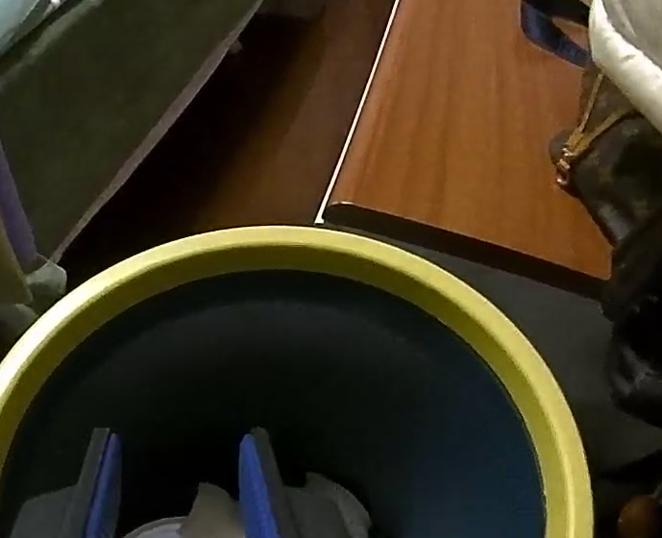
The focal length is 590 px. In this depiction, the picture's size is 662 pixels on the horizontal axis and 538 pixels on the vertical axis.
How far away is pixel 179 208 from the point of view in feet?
4.079

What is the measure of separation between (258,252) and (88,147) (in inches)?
27.96

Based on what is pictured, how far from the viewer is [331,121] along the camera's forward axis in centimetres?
152.6

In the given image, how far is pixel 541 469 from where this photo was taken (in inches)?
8.38

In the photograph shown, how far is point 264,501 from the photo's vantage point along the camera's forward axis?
0.308 feet

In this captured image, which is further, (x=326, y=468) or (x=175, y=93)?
(x=175, y=93)

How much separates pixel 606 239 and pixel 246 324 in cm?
33.9

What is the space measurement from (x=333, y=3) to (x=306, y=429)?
1989mm

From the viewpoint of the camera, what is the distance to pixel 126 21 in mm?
876

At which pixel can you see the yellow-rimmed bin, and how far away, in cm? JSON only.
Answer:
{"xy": [564, 444], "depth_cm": 20.6}

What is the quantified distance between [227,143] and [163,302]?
122.0 cm

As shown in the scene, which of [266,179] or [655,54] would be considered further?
[266,179]

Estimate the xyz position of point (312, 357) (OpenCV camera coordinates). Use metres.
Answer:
(-0.008, 0.042, 0.281)

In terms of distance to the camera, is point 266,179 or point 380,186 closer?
point 380,186

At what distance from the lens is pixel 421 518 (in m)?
0.275

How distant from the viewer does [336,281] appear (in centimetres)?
26.1

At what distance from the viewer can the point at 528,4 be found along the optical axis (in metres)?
0.668

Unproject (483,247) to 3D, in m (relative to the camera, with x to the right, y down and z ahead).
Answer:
(0.119, -0.017, 0.448)
